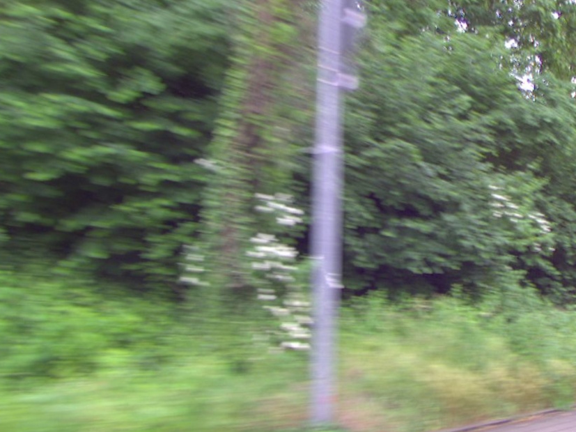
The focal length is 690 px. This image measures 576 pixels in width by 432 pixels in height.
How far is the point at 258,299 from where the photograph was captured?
7.61 metres

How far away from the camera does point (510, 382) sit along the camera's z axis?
7.01m

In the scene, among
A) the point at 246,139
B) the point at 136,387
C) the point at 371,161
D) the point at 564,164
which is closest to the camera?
the point at 136,387

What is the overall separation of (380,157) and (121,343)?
484cm

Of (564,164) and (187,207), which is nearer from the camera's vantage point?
(187,207)

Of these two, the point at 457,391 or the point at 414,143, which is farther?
the point at 414,143

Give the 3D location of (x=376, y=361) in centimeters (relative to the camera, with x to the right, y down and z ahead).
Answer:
(97, 152, 742)

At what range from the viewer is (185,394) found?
579 centimetres

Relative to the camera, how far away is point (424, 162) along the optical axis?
1172 centimetres

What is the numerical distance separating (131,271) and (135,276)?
15cm

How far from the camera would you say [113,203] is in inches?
364

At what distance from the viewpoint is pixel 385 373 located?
6940 millimetres

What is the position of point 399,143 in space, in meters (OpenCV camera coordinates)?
(1.80, -1.13, 11.11)

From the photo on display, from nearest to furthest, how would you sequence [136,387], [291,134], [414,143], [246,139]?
[136,387], [246,139], [291,134], [414,143]

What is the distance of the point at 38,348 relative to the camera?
6.45 metres

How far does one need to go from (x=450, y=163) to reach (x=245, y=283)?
556 centimetres

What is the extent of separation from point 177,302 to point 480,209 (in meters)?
5.25

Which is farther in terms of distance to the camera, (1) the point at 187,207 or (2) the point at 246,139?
(1) the point at 187,207

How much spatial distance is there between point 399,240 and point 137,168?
4.15 m

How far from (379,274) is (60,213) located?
4.88 meters

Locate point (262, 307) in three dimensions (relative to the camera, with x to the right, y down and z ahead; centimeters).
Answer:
(-27, 97, 763)

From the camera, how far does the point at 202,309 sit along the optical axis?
8022 mm

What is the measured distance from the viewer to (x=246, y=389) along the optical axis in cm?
595
